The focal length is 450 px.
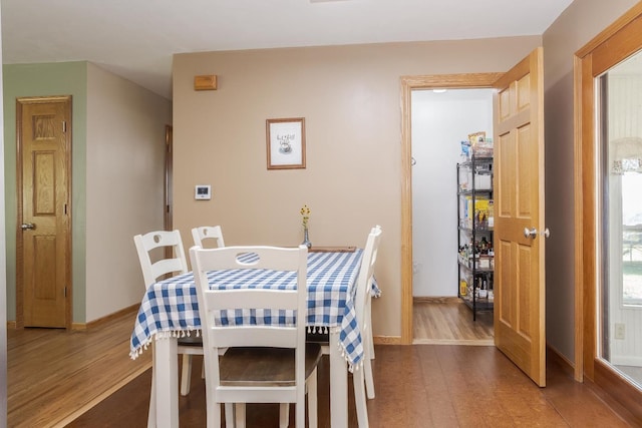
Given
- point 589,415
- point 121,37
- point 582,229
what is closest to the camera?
point 589,415

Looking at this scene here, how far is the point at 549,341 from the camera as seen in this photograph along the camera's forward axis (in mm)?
3182

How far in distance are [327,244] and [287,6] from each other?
1.74 metres

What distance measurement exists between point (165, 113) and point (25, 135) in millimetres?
1600

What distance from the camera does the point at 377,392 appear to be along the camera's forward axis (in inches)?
98.5

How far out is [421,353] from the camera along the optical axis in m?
3.20

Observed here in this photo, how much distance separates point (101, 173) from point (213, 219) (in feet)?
4.21

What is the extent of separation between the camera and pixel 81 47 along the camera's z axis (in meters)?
3.62

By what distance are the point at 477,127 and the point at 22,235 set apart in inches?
184

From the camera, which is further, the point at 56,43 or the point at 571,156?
the point at 56,43

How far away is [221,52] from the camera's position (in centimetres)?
366

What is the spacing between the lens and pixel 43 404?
237 cm

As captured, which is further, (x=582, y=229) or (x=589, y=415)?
(x=582, y=229)

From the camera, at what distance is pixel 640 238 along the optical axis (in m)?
2.18

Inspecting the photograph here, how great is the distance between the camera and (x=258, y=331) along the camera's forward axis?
1.58 m

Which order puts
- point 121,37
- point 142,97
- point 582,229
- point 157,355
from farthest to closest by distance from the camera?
1. point 142,97
2. point 121,37
3. point 582,229
4. point 157,355

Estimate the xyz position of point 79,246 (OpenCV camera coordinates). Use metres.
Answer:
(-2.13, 0.28, 3.93)

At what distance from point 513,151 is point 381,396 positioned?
174 cm

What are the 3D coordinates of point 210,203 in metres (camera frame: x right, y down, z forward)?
(-0.92, -0.08, 3.69)

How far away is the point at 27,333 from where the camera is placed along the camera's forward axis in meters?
3.82

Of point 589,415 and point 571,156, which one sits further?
point 571,156

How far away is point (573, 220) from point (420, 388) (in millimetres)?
1378

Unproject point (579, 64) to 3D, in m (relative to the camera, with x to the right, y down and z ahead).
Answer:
(1.54, -0.89, 2.66)
